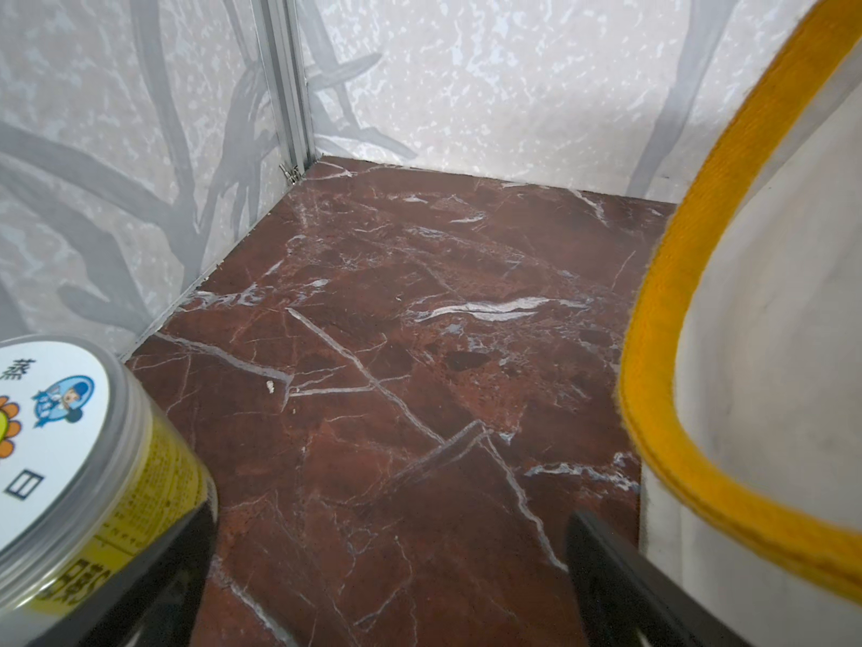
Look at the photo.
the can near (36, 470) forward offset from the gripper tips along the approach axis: 8mm.
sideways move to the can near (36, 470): 95mm to the left.
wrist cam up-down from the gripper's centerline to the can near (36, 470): 10mm up.
